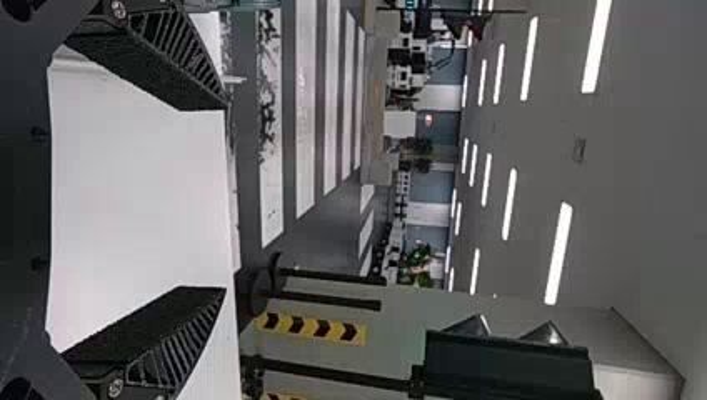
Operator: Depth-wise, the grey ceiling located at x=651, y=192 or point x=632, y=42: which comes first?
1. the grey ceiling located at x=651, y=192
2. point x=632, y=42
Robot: 1. the grey ceiling located at x=651, y=192
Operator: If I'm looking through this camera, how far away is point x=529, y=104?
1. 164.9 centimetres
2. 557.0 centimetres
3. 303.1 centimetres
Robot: 2. 557.0 centimetres
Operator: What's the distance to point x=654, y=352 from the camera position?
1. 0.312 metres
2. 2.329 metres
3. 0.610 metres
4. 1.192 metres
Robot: 2. 2.329 metres
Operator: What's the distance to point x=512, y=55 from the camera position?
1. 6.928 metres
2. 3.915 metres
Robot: 1. 6.928 metres
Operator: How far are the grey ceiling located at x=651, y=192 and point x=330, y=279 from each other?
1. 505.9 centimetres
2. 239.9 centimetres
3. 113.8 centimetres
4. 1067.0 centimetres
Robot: 2. 239.9 centimetres
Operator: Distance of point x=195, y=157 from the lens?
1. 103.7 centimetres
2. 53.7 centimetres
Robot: 2. 53.7 centimetres
